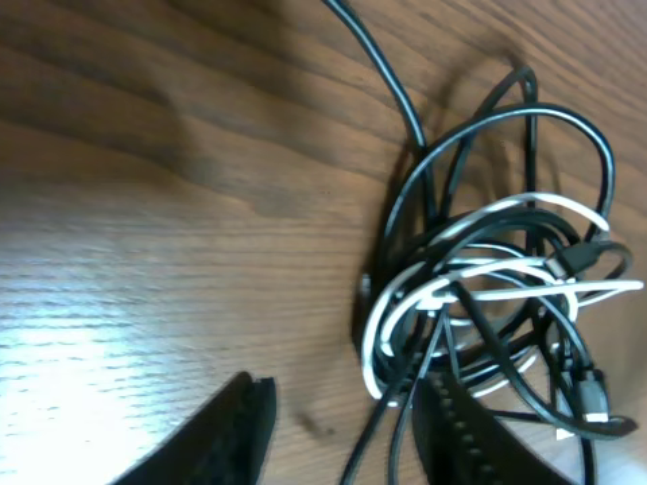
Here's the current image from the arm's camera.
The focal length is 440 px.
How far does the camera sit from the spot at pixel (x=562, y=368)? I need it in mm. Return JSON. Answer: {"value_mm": 180}
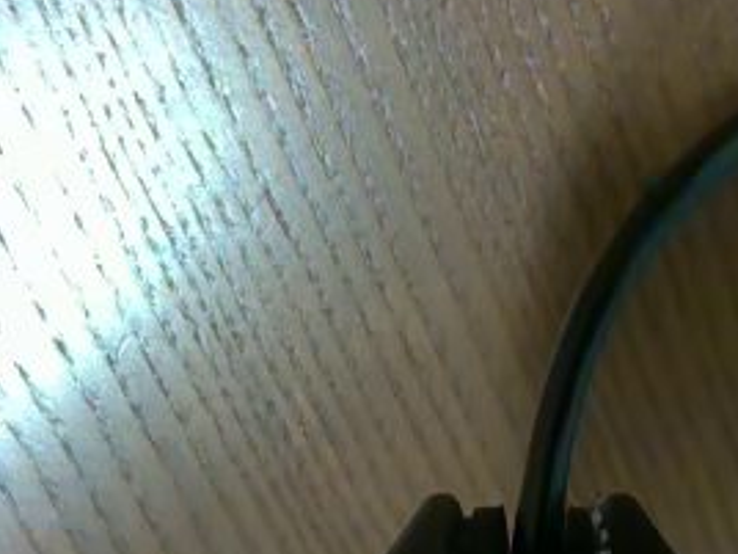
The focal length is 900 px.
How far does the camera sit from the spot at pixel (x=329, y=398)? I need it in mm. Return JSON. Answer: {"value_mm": 140}
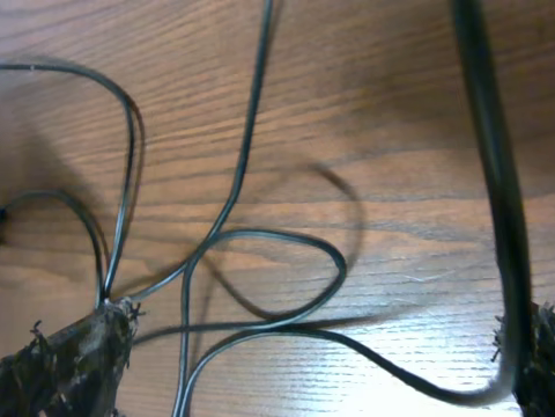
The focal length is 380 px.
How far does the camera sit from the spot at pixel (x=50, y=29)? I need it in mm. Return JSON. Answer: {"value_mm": 303}
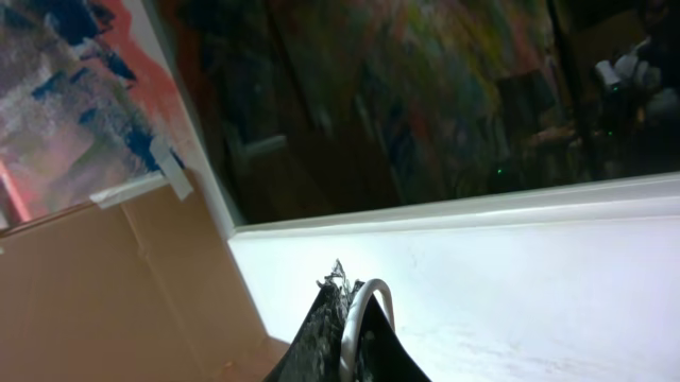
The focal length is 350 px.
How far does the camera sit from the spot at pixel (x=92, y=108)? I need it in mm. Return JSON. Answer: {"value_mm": 914}
